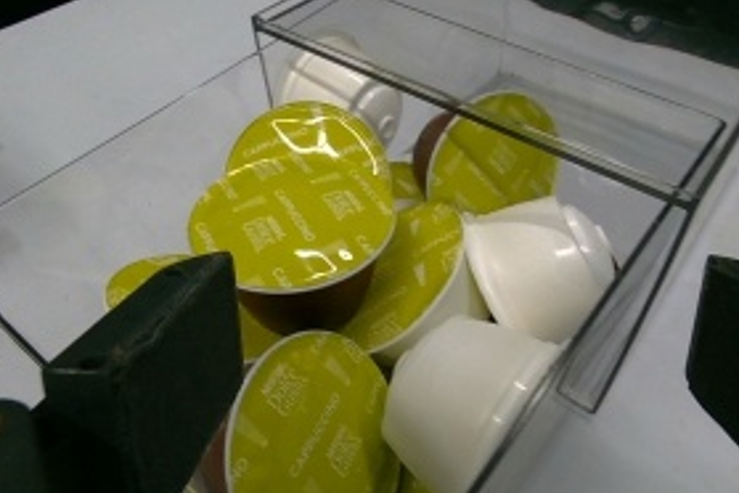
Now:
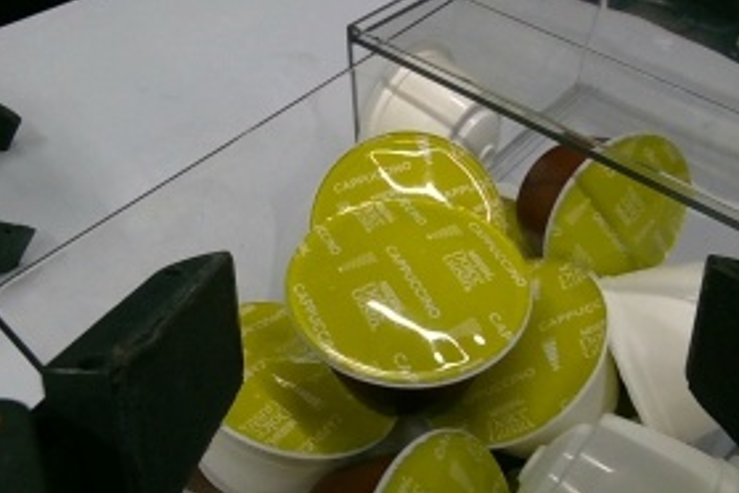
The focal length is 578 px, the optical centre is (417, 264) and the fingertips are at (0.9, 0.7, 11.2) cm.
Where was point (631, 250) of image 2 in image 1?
[510, 196]
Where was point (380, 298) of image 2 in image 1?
[265, 228]
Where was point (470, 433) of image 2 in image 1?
[348, 338]
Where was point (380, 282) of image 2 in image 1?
[267, 216]
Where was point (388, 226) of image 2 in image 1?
[279, 176]
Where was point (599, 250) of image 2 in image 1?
[479, 196]
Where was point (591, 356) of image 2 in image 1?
[449, 270]
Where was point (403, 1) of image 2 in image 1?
out of view
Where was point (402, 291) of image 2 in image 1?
[284, 222]
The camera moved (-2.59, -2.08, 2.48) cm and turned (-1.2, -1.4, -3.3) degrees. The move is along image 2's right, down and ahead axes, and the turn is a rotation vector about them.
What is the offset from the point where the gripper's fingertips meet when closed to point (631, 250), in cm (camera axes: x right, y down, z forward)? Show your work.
Match in image 1: (510, 196)
Lens distortion: small
With the camera's turn undone = (510, 196) rotated by (1.2, 1.4, 3.3) degrees = (529, 189)
Shift in x = 529 - 631 = -102 px
Pixels from centre = 529 - 417 = 112 px
Depth = (focal length * move right - pixels from centre * move ahead) / shift = (578 * (-2.59) - 112 * 2.48) / (-102) = (-1497.02 - 277.76) / (-102) = -1774.78 / (-102) = 17.4 cm
Right of the camera = (x - centre x) * depth / focal length = (631 - 417) * 17.4 / 578 = 6.4 cm
Down from the camera = (y - centre y) * depth / focal length = (250 - 264) * 17.4 / 578 = -0.4 cm
From the fingertips = (right, down, depth) - fingertips = (6.4, -0.4, 17.4) - (0.9, 0.7, 11.2) = (5.5, -1.1, 6.2) cm
If I closed now, would that point be between the fingertips? no
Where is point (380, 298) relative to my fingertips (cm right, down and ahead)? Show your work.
Match in image 1: (265, 228)
Lens distortion: small
With the camera's turn undone = (265, 228) rotated by (1.2, 1.4, 3.3) degrees = (282, 208)
Shift in x = 282 - 380 = -98 px
Pixels from centre = 282 - 417 = -135 px
Depth = (focal length * move right - pixels from centre * move ahead) / shift = (578 * (-2.59) - (-135) * 2.48) / (-98) = (-1497.02 - (-334.8)) / (-98) = -1162.22 / (-98) = 11.9 cm
Right of the camera = (x - centre x) * depth / focal length = (380 - 417) * 11.9 / 578 = -0.8 cm
Down from the camera = (y - centre y) * depth / focal length = (298 - 264) * 11.9 / 578 = 0.7 cm
From the fingertips = (right, down, depth) - fingertips = (-0.8, 0.7, 11.9) - (0.9, 0.7, 11.2) = (-1.7, 0.0, 0.7) cm
If I closed now, would that point be between the fingertips? maybe
